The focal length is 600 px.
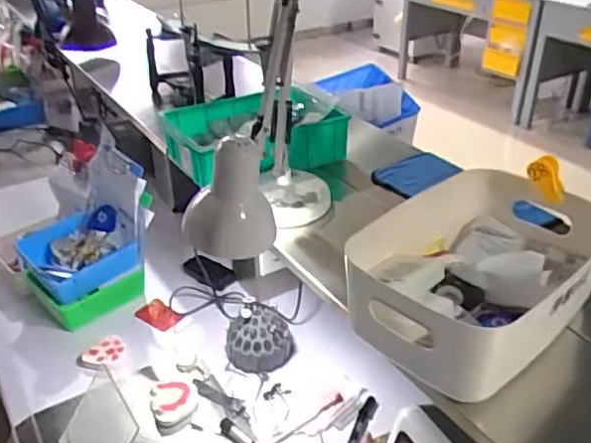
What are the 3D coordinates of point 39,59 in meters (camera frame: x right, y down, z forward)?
(-0.785, -0.497, 1.837)

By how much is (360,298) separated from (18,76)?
1.64m

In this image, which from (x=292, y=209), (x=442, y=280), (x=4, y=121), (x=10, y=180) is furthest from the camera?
(x=4, y=121)

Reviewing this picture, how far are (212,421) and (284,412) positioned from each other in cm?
10.8

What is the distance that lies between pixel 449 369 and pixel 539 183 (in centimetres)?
29.2

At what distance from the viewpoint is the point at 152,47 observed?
54.25 inches

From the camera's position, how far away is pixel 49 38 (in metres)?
1.70

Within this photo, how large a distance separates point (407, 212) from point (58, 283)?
24.45 inches

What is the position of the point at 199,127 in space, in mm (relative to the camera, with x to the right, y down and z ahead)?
(-175, -171, 1091)

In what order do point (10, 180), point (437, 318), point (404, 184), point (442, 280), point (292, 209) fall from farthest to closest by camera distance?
point (10, 180) > point (404, 184) > point (292, 209) > point (442, 280) > point (437, 318)

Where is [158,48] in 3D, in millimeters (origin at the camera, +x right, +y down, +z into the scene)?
(-309, -390, 1351)

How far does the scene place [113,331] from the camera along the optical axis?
1.04 m

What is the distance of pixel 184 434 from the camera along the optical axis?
0.85 meters

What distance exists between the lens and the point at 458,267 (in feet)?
2.38

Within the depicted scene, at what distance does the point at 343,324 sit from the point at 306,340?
0.08 metres

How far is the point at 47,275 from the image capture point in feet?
3.33

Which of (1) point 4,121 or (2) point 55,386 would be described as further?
(1) point 4,121

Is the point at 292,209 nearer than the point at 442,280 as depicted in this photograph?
No

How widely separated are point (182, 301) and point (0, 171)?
795 millimetres

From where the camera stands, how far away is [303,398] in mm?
911

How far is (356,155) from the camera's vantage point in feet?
4.21

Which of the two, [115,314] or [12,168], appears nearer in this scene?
[115,314]

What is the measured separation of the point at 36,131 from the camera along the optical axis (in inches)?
65.91
